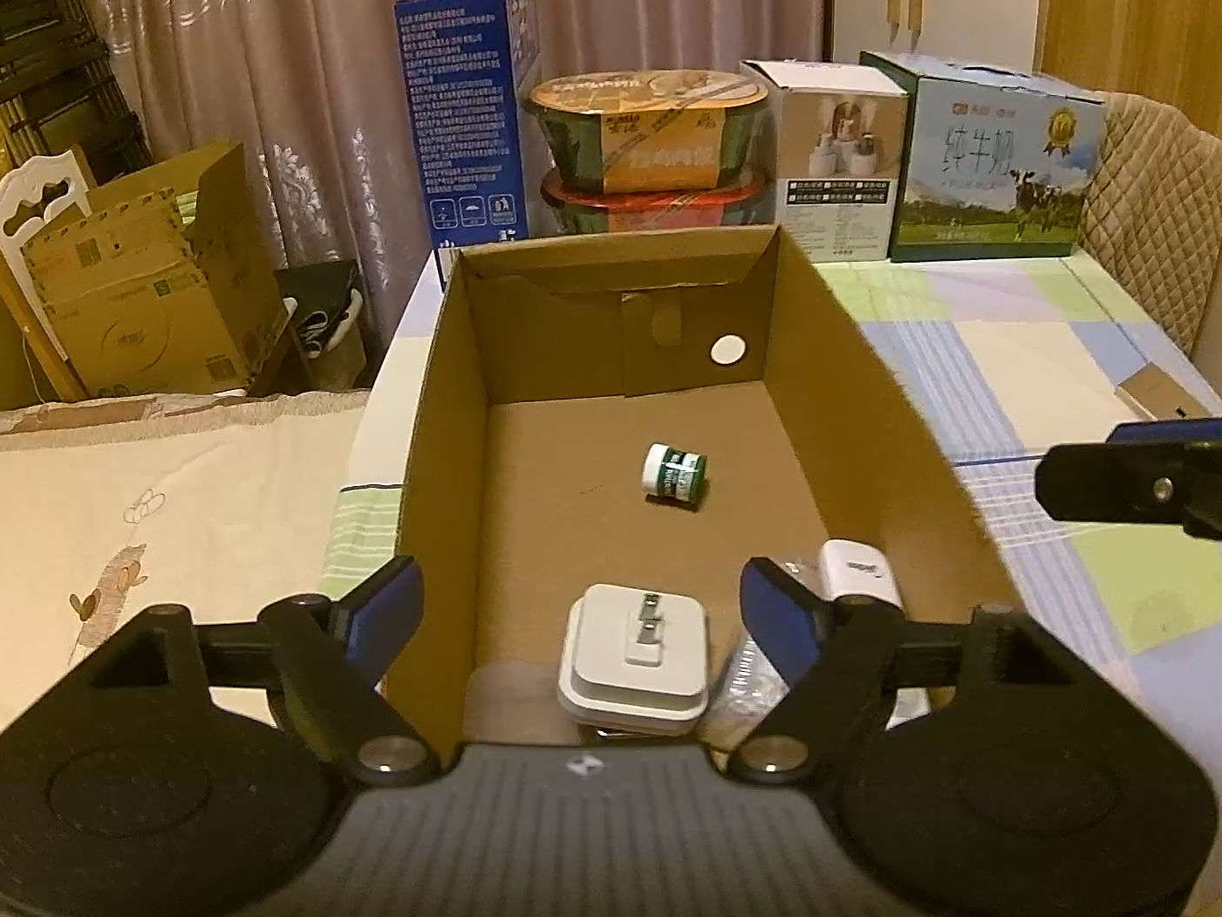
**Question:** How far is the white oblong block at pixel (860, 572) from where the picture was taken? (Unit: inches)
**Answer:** 10.7 inches

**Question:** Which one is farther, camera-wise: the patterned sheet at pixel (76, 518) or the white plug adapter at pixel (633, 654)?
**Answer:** the patterned sheet

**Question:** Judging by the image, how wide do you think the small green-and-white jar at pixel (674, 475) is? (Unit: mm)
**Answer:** 40 millimeters

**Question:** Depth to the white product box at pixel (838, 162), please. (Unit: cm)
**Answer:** 54.1 centimeters

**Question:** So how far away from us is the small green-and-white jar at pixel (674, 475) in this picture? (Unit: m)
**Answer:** 0.377 meters

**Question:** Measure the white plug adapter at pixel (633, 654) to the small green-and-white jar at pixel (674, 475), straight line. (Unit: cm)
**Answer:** 14.2 centimeters

